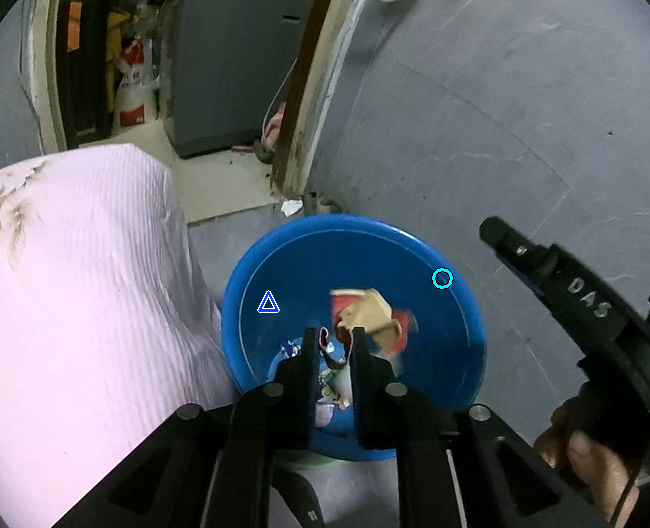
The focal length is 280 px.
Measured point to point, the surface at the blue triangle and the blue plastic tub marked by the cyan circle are 212mm apart.
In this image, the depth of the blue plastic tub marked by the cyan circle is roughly 311mm.
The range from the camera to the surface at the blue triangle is 326mm.
